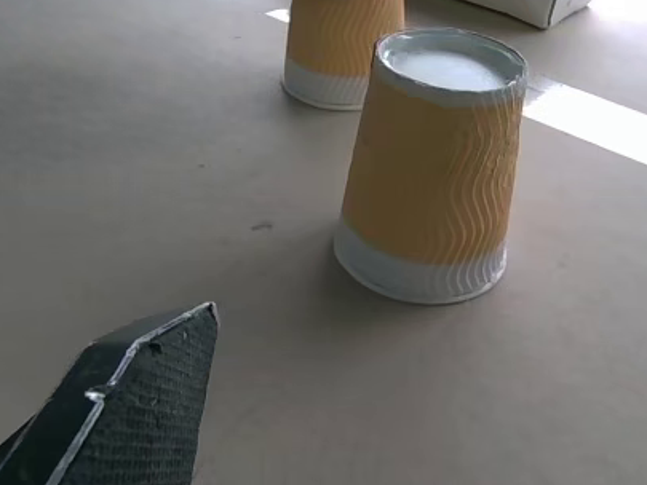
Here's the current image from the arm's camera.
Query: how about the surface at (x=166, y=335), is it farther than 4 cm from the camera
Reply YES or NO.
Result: YES
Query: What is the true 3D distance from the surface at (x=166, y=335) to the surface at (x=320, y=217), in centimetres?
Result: 18.8 cm
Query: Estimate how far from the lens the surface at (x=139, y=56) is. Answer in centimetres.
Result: 38.9 cm
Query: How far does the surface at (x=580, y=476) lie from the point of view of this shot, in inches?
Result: 6.9 in
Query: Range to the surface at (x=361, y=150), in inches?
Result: 9.0 in
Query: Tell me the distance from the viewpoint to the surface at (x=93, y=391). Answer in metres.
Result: 0.070 m
